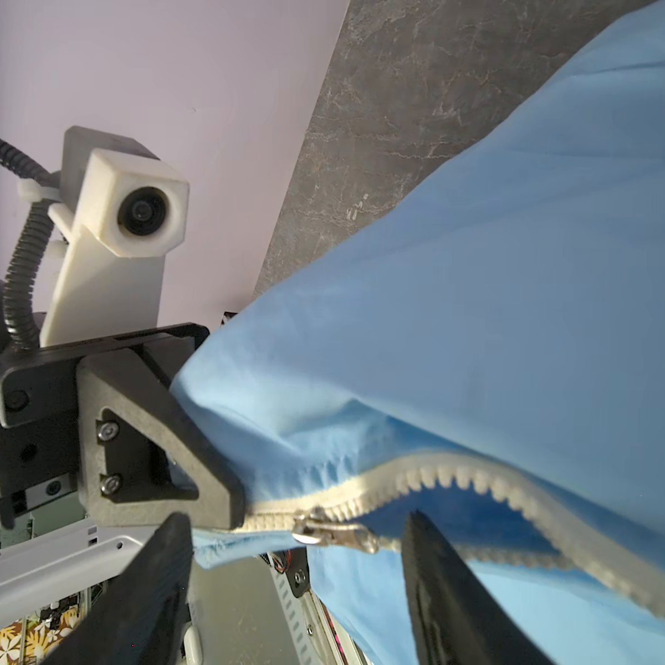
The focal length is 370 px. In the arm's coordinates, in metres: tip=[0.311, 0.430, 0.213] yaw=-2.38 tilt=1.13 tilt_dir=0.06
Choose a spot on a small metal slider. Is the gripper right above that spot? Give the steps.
Small metal slider: at (325, 532)
Spot straight below the gripper: (337, 520)
Error right in the picture ≈ -0.004 m
Error up in the picture ≈ -0.004 m
Picture right, in the arm's axes = (cos(yaw), sin(yaw)) = (cos(-2.38), sin(-2.38)) = (-0.724, -0.690)
Picture up, in the arm's axes = (-sin(yaw), cos(yaw)) = (0.690, -0.724)
Move = error right · picture right + error up · picture up = -0.004 · (-0.724, -0.690) + (-0.004) · (0.690, -0.724) = (0.000, 0.006) m
New position = tip + move = (0.311, 0.430) + (0.000, 0.006) = (0.311, 0.436) m
Length of the move = √(0.000² + 0.006²) = 0.006 m
Lined up (within 0.02 m)? 0.006 < 0.02, so yes
